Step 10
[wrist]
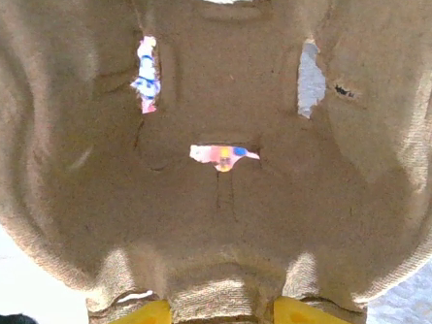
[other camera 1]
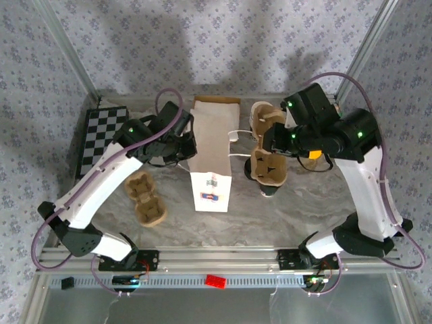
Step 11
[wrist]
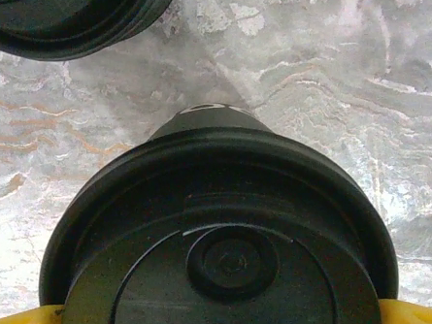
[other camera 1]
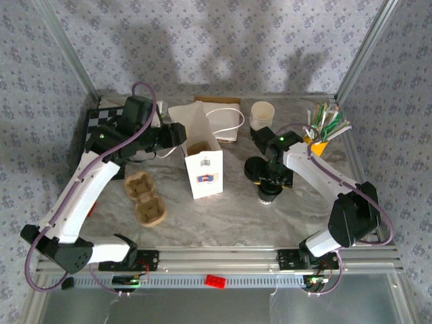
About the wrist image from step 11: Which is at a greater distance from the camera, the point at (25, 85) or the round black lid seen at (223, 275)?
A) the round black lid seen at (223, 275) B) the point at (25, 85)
B

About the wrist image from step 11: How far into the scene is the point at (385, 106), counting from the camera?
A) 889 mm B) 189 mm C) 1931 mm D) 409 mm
B

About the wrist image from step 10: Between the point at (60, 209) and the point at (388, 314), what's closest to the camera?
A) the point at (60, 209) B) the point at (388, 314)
A

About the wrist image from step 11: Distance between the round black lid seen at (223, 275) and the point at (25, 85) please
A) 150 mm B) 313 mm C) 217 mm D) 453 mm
A

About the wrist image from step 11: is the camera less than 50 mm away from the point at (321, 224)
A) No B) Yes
A

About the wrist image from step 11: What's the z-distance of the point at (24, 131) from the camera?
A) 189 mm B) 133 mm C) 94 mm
A

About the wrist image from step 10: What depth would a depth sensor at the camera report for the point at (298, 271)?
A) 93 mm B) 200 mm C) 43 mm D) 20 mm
A

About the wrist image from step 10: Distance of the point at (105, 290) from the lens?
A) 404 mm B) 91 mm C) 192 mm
B

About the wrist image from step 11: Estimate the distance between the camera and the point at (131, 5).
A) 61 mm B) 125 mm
B

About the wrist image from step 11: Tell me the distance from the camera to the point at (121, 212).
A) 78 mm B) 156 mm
A

